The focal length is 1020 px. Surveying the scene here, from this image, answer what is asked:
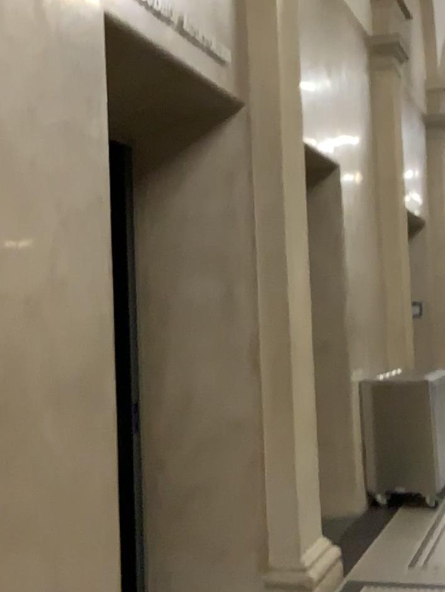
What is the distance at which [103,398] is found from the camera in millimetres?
3753

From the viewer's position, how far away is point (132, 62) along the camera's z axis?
445 cm

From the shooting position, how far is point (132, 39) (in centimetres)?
418

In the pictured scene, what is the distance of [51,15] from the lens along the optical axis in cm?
345

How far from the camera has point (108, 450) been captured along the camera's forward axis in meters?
3.78

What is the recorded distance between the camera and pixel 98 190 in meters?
3.76

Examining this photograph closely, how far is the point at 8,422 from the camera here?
3091mm

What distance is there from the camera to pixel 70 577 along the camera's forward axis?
135 inches
